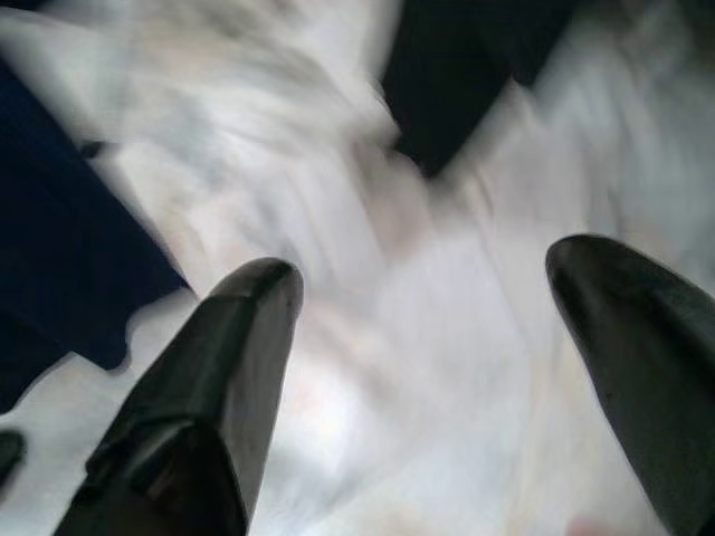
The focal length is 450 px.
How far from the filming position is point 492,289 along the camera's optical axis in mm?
919

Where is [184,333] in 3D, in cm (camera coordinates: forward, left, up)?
(6.6, 2.6, -1.0)

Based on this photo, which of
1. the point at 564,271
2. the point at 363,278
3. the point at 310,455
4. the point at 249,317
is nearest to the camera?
the point at 249,317

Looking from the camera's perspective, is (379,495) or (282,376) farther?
(379,495)

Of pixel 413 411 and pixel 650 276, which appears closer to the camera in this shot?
pixel 650 276

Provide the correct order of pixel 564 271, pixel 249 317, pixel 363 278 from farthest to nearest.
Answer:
pixel 363 278
pixel 564 271
pixel 249 317

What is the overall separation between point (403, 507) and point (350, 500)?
9.4 centimetres

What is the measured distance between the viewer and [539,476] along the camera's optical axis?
2.708 feet

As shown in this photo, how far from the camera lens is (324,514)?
70.1cm

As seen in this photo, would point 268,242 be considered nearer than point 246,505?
No

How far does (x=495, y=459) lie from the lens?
2.675 feet

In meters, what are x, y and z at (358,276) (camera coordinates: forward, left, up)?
(0.862, 0.001, -0.025)

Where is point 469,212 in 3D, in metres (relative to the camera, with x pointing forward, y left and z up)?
(0.973, -0.240, 0.109)

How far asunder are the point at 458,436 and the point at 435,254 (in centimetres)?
34.8

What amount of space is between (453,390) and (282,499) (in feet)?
1.15

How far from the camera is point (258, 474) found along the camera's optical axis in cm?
7.6

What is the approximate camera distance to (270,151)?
2.992ft

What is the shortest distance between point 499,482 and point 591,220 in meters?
0.62

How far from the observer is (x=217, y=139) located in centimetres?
89.2

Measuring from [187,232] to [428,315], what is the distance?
476 millimetres

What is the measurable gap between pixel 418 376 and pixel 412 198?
1.210 feet

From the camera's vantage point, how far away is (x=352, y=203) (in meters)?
0.91

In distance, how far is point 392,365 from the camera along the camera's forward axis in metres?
0.82
